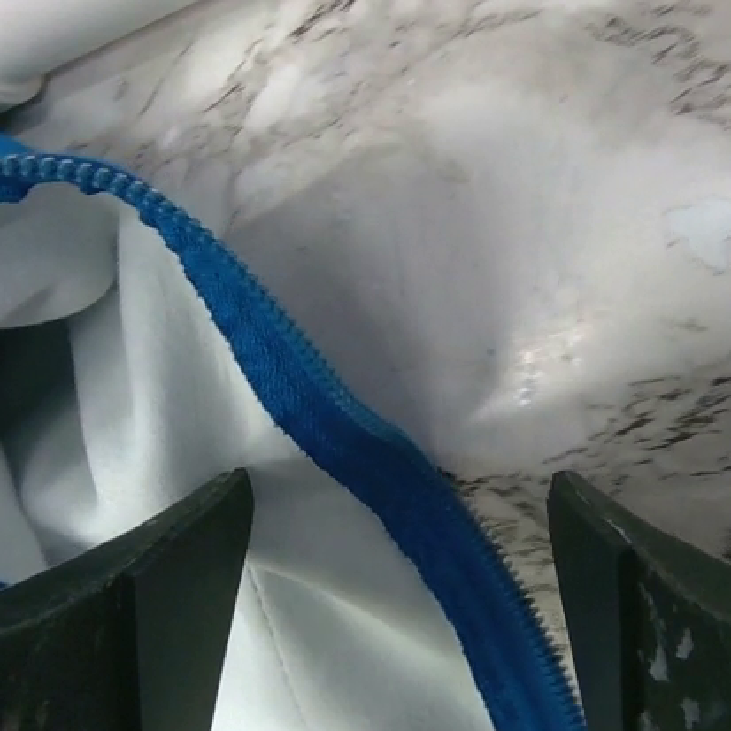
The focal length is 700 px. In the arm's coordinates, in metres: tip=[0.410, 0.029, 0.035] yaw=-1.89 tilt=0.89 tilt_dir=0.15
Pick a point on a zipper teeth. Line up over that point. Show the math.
Zipper teeth: pixel (89, 176)
Where the gripper would land: (396, 488)
Gap right in the picture ≈ -0.037 m
Gap up in the picture ≈ 0.063 m
Picture right, in the arm's axes = (cos(yaw), sin(yaw)) = (cos(-1.89), sin(-1.89)) = (-0.314, -0.949)
Picture up, in the arm's axes = (-sin(yaw), cos(yaw)) = (0.949, -0.314)
Move = gap right * picture right + gap up * picture up = -0.037 * (-0.314, -0.949) + 0.063 * (0.949, -0.314) = (0.071, 0.015) m
Target = tip + move = (0.410, 0.029) + (0.071, 0.015) = (0.481, 0.044) m
Length of the move = sqrt(0.071^2 + 0.015^2) = 0.073 m
Already lined up (within 0.02 m)? 0.073 >= 0.02, so no
